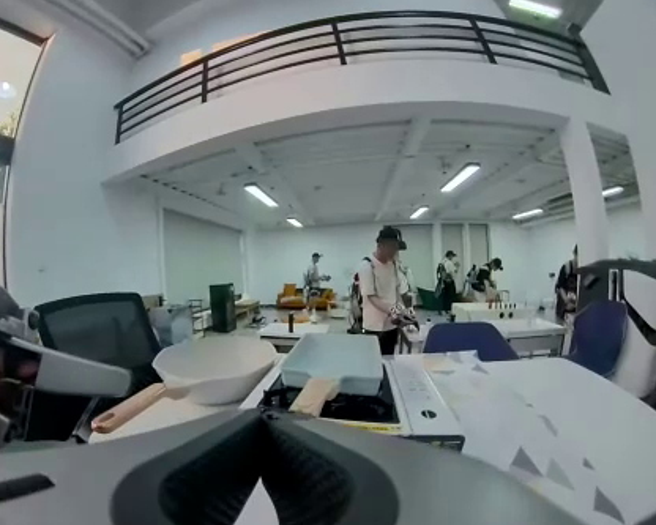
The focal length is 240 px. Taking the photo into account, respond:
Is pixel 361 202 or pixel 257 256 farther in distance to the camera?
pixel 257 256

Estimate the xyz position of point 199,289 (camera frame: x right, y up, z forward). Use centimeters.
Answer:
(-264.8, -52.8, 442.7)

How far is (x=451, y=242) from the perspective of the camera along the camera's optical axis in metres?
5.998

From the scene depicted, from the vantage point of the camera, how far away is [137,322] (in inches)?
31.61

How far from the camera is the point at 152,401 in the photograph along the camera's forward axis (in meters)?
0.248

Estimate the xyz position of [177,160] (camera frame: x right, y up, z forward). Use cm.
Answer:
(-168.2, 127.3, 234.0)

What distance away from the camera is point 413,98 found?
1.870 metres

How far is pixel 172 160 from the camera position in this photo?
2.319 metres

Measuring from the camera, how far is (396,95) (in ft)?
6.180

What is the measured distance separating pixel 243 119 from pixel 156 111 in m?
1.563

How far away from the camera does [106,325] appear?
25.54 inches

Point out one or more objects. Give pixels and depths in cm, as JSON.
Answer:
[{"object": "green pan", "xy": [335, 360], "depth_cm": 39.6}, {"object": "cream pan", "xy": [215, 363], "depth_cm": 58.1}]

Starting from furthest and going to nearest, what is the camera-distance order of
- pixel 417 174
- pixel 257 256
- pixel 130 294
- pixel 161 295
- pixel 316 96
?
pixel 257 256 → pixel 417 174 → pixel 161 295 → pixel 316 96 → pixel 130 294

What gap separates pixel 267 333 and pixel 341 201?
4.050m

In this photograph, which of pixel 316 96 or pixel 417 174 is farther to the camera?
pixel 417 174

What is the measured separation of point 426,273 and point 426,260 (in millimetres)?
316

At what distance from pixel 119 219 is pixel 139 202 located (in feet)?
1.648

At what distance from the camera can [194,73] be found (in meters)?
2.284
